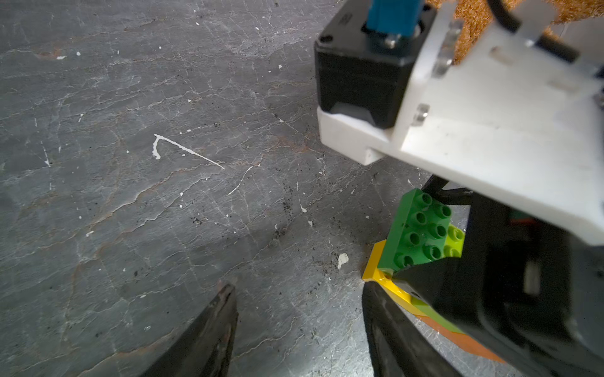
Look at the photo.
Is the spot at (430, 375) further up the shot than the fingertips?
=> No.
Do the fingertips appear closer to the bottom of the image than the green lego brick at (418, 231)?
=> Yes.
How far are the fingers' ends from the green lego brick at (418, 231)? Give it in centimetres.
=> About 10.6 cm.
